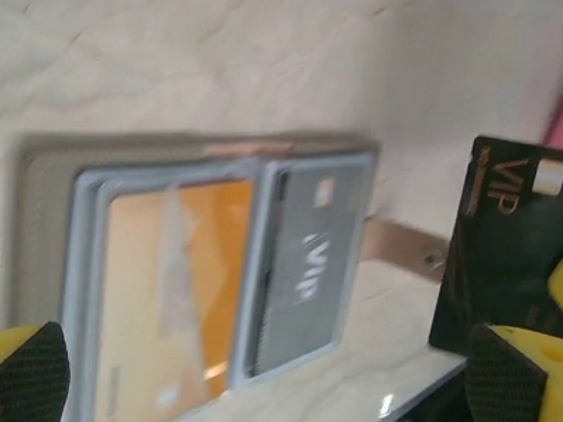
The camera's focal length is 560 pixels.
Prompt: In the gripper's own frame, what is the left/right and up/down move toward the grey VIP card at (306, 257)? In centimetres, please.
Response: right by 1.7 centimetres, then down by 6.7 centimetres

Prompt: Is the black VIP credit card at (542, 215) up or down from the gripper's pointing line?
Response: down

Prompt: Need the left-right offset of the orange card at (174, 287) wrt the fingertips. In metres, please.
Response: left by 0.029 metres

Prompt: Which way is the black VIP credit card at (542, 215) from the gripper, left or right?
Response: right

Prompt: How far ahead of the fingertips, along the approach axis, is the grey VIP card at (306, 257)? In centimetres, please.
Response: around 11.4 centimetres

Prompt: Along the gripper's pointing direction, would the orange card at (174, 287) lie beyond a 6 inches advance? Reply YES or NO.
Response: NO

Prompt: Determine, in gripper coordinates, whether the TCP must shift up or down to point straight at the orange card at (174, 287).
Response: down

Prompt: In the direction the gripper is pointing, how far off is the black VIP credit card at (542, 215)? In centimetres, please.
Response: around 9.1 centimetres

